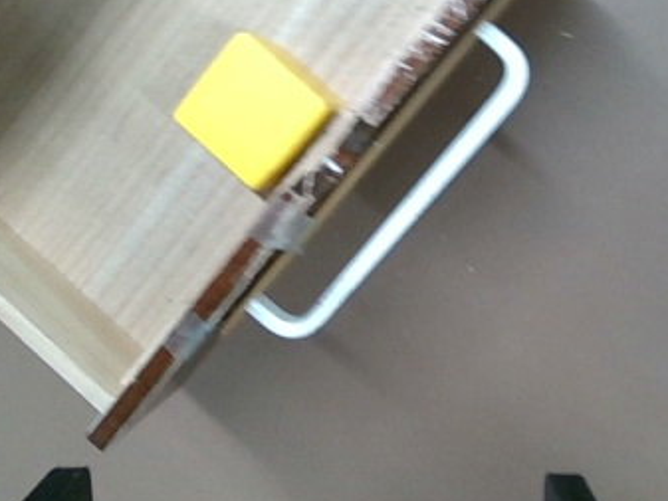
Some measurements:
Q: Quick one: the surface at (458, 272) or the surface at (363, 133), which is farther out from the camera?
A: the surface at (458, 272)
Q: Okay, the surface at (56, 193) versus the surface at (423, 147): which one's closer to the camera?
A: the surface at (56, 193)
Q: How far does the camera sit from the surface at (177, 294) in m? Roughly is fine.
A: about 0.40m
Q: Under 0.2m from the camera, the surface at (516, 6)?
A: nope
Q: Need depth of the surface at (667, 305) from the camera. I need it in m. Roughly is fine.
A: about 0.44m
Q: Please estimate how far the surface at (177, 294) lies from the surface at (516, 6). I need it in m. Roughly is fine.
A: about 0.26m
